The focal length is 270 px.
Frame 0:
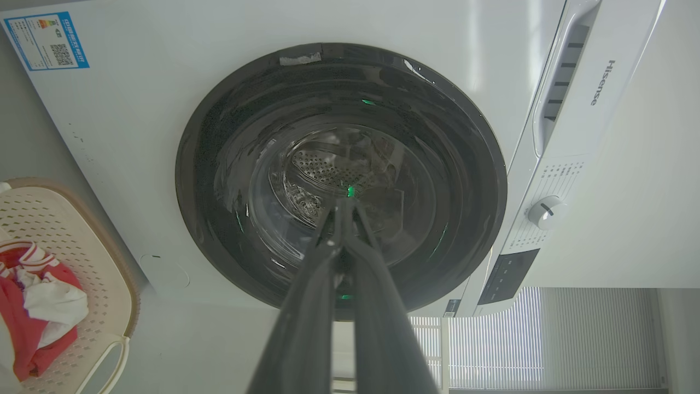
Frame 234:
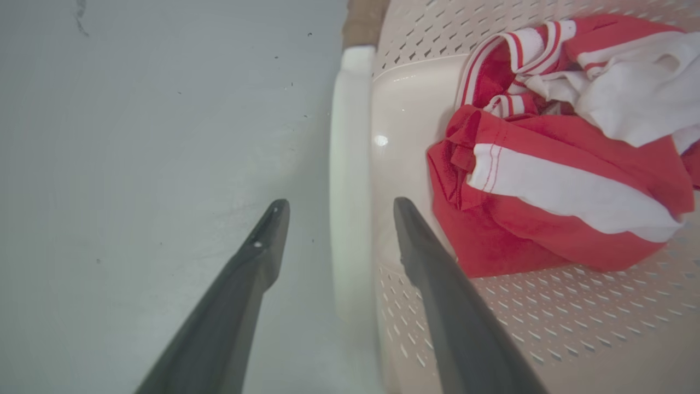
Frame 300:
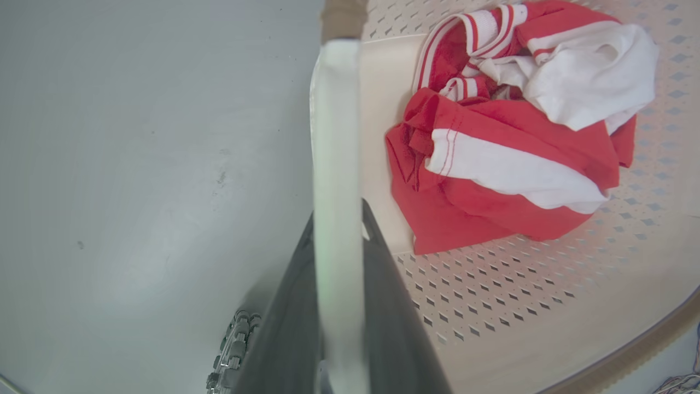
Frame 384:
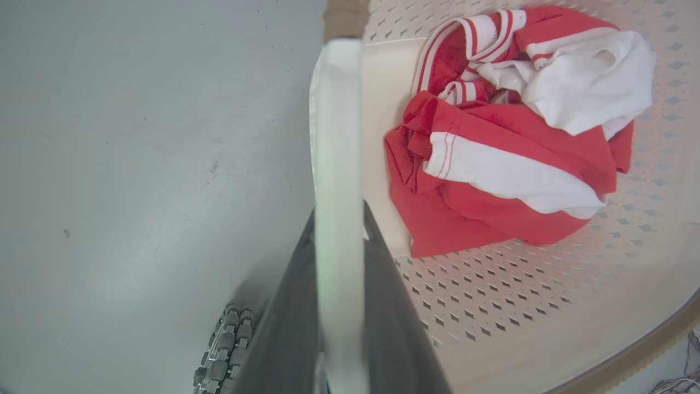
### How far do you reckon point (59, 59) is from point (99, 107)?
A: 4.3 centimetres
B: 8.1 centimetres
B

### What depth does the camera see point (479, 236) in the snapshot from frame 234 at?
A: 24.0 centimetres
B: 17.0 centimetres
A

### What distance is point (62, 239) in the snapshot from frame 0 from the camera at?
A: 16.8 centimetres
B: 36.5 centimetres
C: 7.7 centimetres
B

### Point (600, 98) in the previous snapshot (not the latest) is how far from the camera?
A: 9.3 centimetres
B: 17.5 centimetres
B

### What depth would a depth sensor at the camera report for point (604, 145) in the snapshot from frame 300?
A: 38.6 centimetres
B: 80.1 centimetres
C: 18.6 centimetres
C

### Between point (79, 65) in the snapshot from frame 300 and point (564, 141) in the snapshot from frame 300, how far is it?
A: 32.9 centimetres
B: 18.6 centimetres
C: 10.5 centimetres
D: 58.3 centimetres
D

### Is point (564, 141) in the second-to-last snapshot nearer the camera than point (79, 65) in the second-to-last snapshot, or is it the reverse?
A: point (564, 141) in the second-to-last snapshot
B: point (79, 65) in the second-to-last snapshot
A

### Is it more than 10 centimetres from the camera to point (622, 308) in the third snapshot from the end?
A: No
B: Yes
B

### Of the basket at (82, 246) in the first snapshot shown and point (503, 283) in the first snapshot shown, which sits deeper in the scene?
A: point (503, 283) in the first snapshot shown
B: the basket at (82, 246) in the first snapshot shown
A

